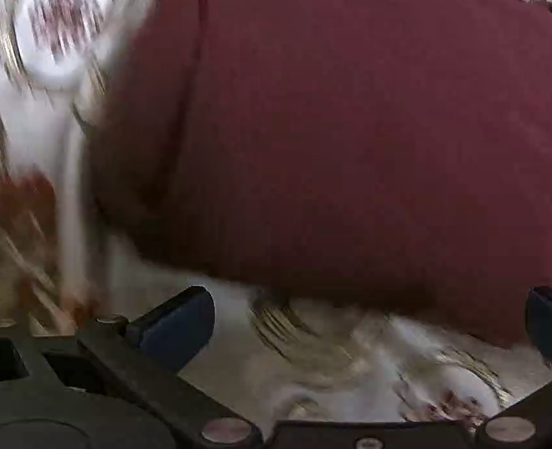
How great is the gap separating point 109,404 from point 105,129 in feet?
0.437

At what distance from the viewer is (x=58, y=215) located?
6.70 inches

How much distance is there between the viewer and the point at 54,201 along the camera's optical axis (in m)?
0.171

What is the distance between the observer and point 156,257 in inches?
7.12

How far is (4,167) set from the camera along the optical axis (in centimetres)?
16.7

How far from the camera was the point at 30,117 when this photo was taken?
0.580 feet

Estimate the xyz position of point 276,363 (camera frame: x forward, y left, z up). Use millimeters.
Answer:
(170, 1, -50)

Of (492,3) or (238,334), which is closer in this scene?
(238,334)

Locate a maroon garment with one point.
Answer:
[396,116]

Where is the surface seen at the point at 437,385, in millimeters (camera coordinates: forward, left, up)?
(191, -66, -71)

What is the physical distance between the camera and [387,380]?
18.5 cm

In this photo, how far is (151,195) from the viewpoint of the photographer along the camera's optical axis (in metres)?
0.179

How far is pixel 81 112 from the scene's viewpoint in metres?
0.179

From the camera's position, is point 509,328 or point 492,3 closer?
point 509,328

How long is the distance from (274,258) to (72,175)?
8.4 centimetres

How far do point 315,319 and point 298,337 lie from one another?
11 mm

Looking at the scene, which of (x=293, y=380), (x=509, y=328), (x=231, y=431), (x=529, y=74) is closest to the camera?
(x=231, y=431)

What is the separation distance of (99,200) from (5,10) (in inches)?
4.14
